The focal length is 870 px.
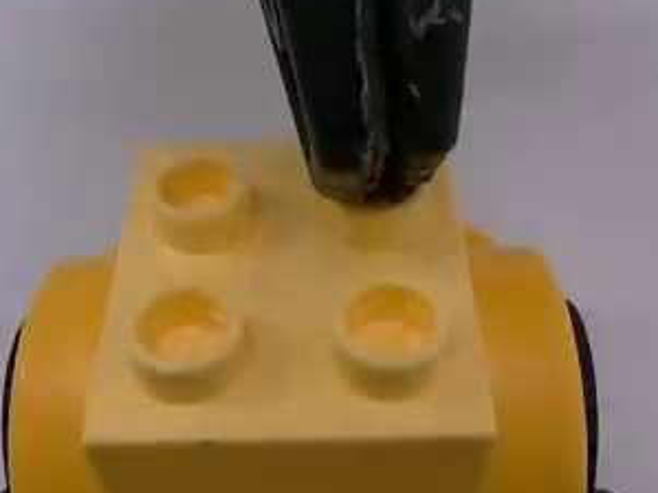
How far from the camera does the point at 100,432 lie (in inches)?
2.63

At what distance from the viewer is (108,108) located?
15.7 cm

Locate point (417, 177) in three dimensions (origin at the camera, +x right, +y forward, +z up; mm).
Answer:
(7, 71, 6)

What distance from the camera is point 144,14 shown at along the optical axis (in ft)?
0.573

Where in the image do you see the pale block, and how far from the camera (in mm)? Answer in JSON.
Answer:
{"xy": [291, 463], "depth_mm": 68}

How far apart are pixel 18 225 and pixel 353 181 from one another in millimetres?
88

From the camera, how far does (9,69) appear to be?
0.166 meters

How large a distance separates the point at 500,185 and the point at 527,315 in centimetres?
5.7

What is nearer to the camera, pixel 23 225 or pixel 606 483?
pixel 606 483

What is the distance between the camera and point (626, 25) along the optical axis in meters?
0.166

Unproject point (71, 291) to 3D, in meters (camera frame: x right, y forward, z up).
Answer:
(-0.028, 0.092, -0.005)

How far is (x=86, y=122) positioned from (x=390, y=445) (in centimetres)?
10.8

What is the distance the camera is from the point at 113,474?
0.070 m

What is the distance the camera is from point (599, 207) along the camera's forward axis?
13.7 cm

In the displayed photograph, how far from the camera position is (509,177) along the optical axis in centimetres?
14.2

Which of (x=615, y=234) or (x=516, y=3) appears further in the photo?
(x=516, y=3)

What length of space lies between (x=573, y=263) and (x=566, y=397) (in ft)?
0.164

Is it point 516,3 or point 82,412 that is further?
point 516,3
